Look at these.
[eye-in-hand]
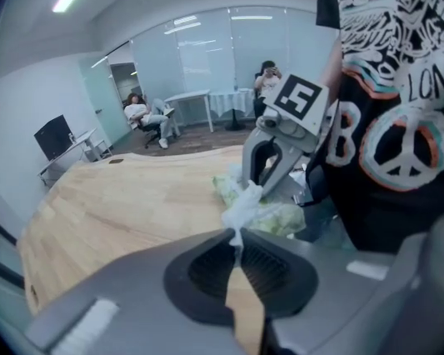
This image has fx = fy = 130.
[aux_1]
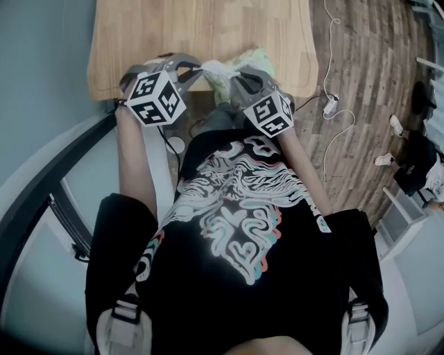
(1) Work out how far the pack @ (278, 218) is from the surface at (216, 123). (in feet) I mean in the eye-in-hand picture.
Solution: ~9.8 feet
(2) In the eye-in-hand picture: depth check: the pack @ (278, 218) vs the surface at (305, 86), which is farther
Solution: The pack @ (278, 218)
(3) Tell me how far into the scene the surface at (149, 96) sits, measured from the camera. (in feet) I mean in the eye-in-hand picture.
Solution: ~8.8 feet
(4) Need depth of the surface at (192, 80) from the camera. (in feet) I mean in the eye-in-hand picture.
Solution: ~7.8 feet
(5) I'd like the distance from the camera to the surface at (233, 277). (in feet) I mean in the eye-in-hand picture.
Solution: ~0.6 feet
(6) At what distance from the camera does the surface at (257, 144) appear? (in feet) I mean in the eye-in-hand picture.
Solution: ~0.6 feet
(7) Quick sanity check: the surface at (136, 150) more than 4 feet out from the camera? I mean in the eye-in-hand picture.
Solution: Yes
